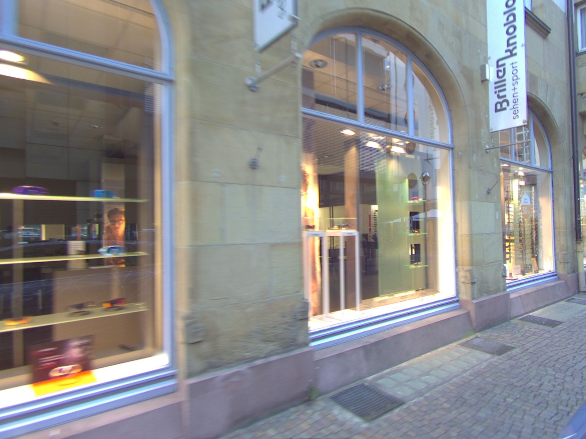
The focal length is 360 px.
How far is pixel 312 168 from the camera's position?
4500 mm

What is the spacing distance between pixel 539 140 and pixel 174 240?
316 inches

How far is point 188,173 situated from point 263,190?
0.60 metres

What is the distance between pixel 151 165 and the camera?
2.88 metres

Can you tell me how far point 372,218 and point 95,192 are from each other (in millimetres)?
11212

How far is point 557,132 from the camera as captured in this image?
714 cm

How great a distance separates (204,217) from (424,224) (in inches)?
143

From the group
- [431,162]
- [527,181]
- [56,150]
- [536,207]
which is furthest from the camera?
[56,150]

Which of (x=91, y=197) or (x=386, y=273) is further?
(x=386, y=273)

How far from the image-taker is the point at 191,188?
8.58ft

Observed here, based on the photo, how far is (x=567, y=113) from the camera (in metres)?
7.26

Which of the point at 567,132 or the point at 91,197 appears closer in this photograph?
the point at 91,197

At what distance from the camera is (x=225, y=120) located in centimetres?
276

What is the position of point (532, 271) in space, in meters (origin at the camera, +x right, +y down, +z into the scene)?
(4.75, 1.00, 7.00)

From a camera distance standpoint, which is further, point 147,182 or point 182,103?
point 147,182

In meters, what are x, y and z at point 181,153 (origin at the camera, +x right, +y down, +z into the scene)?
(-0.79, -0.45, 2.64)

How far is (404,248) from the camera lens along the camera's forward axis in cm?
500

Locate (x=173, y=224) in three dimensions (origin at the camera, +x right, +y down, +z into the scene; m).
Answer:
(-0.88, 0.04, 2.74)

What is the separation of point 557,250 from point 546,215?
0.75m

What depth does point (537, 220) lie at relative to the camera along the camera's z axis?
7358 millimetres

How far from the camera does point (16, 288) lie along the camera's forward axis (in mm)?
10277

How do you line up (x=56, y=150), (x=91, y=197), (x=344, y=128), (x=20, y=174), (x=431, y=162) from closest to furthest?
(x=91, y=197) → (x=344, y=128) → (x=431, y=162) → (x=56, y=150) → (x=20, y=174)

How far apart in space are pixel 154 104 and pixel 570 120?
831cm
